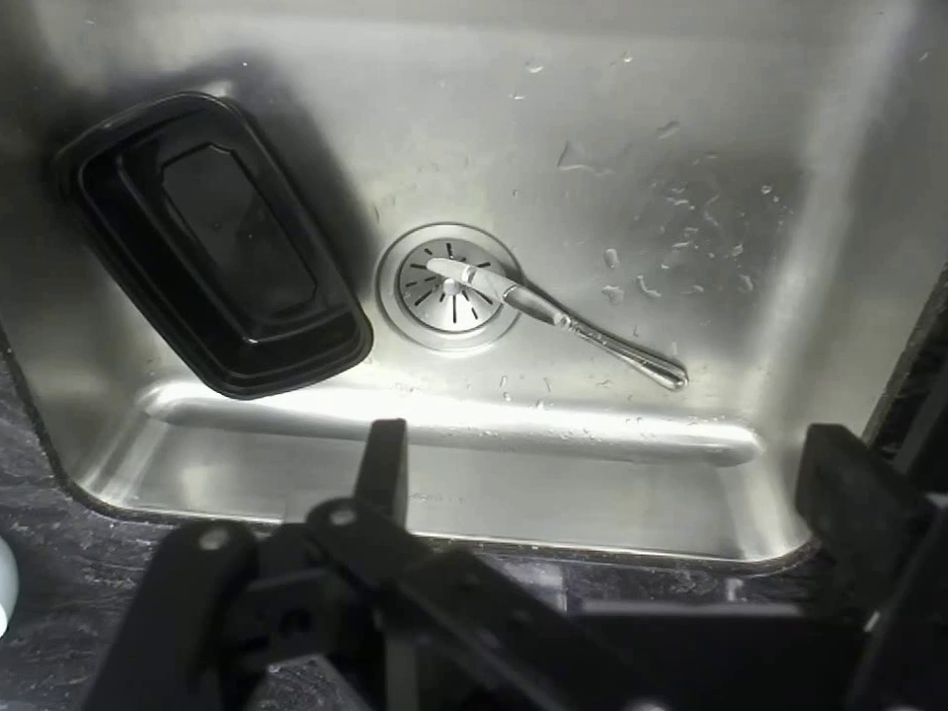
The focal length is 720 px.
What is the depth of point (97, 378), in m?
0.559
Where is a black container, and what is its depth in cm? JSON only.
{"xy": [209, 240], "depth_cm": 53.8}
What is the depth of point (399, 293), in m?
0.576
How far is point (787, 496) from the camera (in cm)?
54.4
